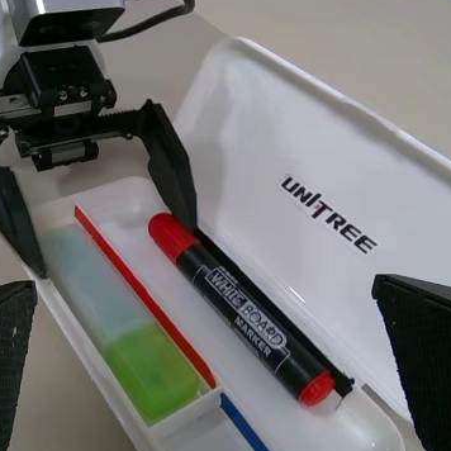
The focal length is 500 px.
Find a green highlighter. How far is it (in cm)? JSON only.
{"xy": [157, 376], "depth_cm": 21.0}
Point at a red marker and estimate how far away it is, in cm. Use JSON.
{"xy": [293, 364], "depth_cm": 21.0}
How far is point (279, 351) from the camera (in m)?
0.214
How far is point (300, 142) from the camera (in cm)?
25.5
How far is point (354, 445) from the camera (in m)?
0.202
